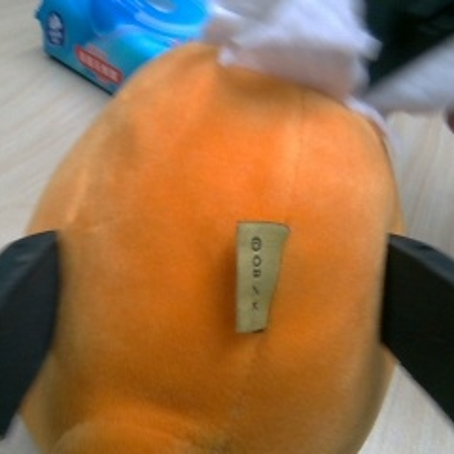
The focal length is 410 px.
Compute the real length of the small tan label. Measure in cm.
2.0 cm
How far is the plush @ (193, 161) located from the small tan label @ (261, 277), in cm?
2.6 cm
